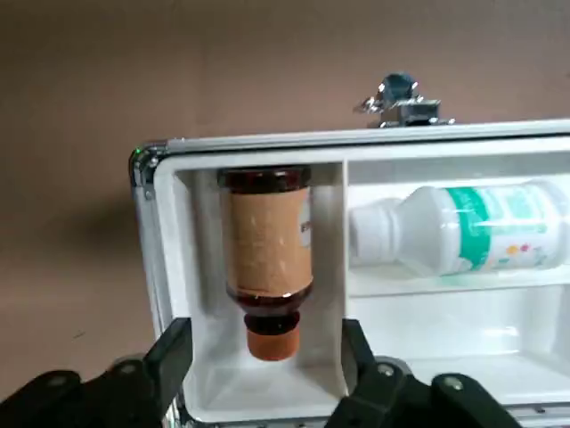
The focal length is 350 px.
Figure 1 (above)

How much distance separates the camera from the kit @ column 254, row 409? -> approx. 0.183 meters
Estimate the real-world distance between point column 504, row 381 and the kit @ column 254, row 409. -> approx. 0.144 meters
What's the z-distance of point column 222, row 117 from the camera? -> approx. 0.259 meters
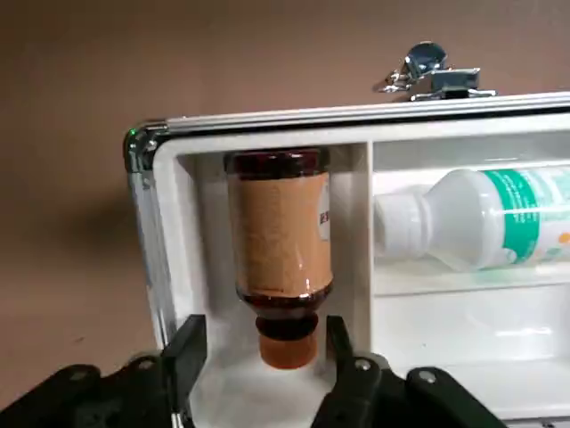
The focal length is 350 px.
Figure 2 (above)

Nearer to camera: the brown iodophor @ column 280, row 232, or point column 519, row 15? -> the brown iodophor @ column 280, row 232
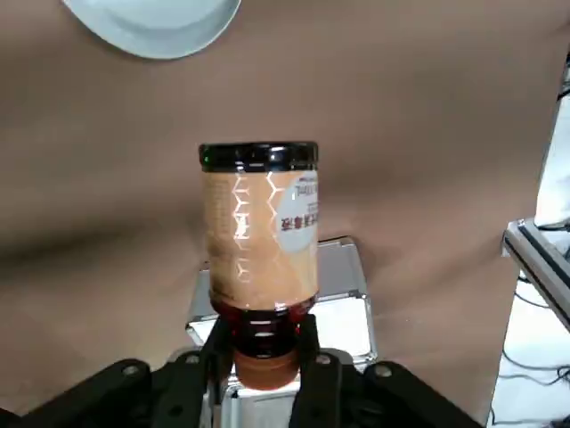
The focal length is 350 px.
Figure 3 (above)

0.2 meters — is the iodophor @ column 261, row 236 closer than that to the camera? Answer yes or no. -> yes
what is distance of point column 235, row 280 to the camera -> approx. 0.121 meters
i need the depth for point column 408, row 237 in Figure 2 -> approx. 0.143 meters
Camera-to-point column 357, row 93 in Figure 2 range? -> approx. 0.239 meters
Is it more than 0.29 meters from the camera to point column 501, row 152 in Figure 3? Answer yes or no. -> yes
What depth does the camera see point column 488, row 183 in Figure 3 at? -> approx. 0.478 meters
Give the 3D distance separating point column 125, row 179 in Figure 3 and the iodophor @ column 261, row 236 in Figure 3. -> approx. 0.404 meters
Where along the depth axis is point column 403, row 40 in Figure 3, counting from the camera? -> approx. 0.362 meters
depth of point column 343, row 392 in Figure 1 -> approx. 0.191 meters
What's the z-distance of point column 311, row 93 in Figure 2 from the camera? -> approx. 0.239 meters
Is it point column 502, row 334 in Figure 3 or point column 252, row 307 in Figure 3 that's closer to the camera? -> point column 252, row 307 in Figure 3
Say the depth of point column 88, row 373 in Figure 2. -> approx. 0.100 meters
